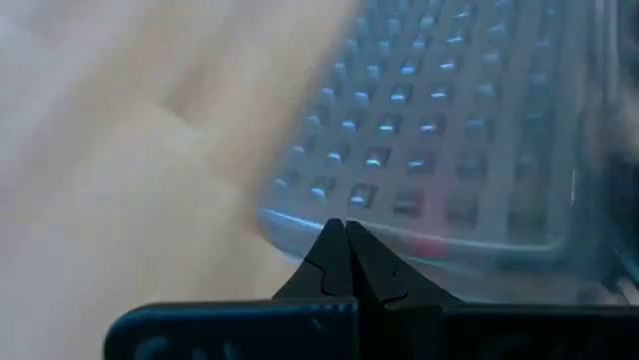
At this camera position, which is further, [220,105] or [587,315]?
[220,105]

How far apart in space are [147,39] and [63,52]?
5.0 centimetres

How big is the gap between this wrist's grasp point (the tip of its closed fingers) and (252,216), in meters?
0.11

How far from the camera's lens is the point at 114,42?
213 mm

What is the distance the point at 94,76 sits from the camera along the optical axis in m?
0.20

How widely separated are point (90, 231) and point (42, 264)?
2.5cm

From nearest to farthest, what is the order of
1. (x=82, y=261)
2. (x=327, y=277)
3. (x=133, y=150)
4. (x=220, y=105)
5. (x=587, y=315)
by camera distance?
(x=587, y=315), (x=327, y=277), (x=82, y=261), (x=133, y=150), (x=220, y=105)

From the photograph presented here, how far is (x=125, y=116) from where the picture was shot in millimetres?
198

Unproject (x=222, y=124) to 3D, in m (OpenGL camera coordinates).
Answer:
(-0.067, 0.040, -0.218)

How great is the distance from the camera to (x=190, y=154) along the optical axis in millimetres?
204

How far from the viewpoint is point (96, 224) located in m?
0.17

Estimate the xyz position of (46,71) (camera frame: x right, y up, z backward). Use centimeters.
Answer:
(-16.5, 6.7, -19.2)

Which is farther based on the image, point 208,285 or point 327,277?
point 208,285

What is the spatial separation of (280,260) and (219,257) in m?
0.04

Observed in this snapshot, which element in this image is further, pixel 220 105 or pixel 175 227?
pixel 220 105

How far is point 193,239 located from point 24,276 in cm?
7.9

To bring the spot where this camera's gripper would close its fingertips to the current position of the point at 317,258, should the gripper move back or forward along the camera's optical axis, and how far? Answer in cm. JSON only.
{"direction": "back", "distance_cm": 3.3}

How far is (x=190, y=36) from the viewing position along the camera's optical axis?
0.23 metres

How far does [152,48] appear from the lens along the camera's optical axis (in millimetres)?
221

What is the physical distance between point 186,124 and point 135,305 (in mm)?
111

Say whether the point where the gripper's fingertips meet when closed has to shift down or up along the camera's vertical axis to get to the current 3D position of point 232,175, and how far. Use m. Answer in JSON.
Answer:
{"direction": "up", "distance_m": 0.024}

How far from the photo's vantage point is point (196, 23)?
241 millimetres

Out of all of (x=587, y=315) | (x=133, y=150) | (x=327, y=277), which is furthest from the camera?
(x=133, y=150)

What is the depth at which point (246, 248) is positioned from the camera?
19.6cm

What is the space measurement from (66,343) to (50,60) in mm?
162

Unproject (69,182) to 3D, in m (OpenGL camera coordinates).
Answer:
(-0.139, 0.001, -0.176)

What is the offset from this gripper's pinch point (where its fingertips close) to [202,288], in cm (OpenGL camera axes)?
(-7.8, -4.0, -7.3)
